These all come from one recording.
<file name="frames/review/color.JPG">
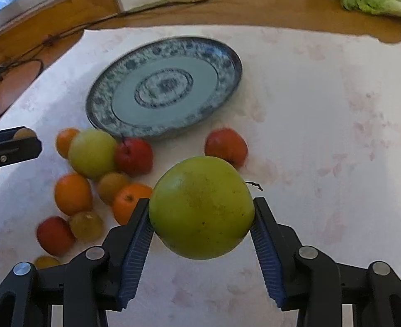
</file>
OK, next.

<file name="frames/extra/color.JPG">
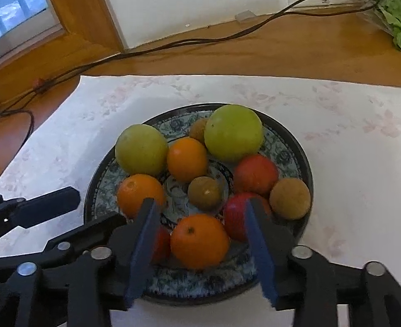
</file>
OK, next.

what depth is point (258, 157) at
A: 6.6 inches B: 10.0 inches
A: 6.6 inches
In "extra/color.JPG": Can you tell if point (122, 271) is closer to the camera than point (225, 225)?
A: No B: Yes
B: Yes
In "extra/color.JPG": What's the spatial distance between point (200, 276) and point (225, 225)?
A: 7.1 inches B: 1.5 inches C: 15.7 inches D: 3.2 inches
B: 1.5 inches
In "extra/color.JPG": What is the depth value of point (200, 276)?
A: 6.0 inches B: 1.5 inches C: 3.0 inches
A: 6.0 inches
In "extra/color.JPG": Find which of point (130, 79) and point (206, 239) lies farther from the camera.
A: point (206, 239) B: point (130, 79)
B: point (130, 79)
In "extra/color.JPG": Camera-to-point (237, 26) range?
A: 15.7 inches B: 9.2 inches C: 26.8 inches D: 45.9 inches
A: 15.7 inches
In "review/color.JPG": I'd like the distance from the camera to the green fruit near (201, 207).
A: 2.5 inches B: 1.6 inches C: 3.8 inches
C: 3.8 inches
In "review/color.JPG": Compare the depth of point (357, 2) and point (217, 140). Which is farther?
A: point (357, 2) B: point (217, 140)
A: point (357, 2)
